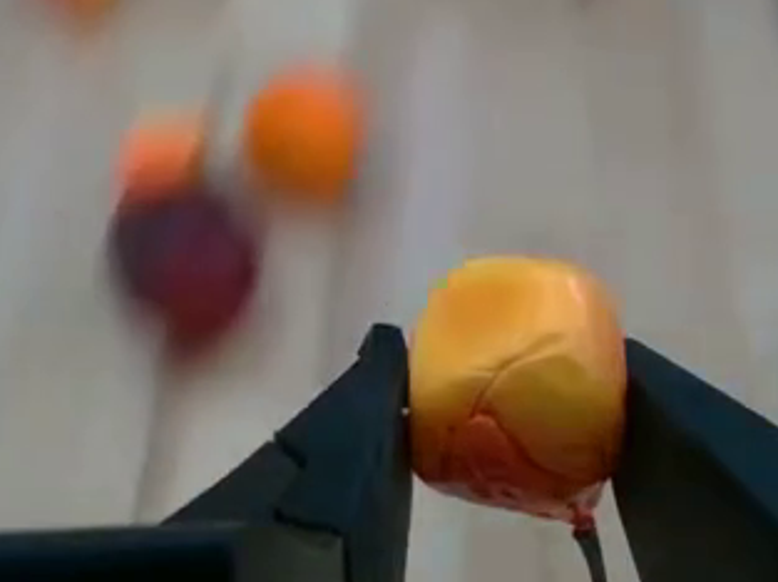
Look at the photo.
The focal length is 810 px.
| the dark red fruit at (187,254)_width | 3.5 centimetres |
| the small orange fruit at (304,118) / the dark red fruit at (187,254) distance | 5.9 centimetres |
| proximity winner the dark red fruit at (187,254) vs the small orange fruit at (304,118) | the dark red fruit |
